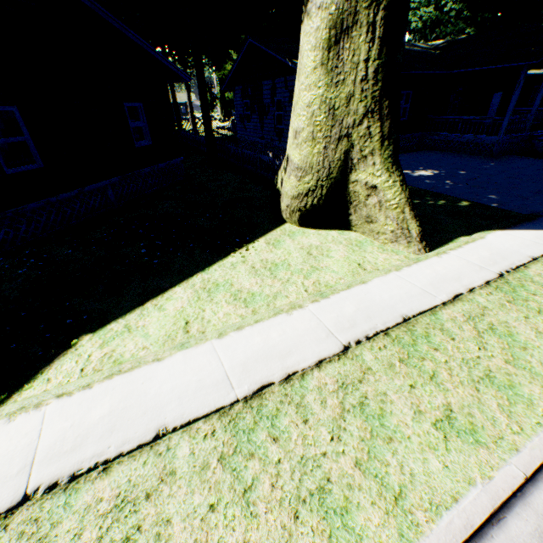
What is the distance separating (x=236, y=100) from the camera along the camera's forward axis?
70.7ft

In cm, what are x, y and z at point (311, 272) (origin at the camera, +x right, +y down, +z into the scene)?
(91, 3, 614)

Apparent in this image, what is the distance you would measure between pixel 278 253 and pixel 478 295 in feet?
14.0

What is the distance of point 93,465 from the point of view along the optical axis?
291 centimetres

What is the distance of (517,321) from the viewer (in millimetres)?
4426

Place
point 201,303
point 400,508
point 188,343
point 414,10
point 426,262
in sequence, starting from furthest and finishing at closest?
1. point 414,10
2. point 426,262
3. point 201,303
4. point 188,343
5. point 400,508

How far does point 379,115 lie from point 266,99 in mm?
13411

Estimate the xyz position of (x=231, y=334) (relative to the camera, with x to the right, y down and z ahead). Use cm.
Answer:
(-66, 104, 446)

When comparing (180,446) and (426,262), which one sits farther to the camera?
(426,262)

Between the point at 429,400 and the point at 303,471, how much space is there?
70.4 inches

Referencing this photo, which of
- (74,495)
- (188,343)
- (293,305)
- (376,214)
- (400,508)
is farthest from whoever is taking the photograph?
(376,214)

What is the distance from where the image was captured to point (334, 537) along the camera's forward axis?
2338 mm

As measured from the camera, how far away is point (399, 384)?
355cm

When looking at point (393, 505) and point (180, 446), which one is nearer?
point (393, 505)

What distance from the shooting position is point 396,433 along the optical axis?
304cm

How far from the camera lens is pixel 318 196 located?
7668mm

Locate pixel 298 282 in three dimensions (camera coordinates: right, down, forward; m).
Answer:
(0.57, 0.25, 5.82)

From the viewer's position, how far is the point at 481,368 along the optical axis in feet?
12.1

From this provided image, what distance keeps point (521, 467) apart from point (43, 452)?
5053mm

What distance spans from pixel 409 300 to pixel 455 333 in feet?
3.05

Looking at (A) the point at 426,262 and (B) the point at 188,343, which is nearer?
(B) the point at 188,343

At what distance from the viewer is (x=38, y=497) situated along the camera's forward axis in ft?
8.80

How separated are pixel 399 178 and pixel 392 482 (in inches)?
248
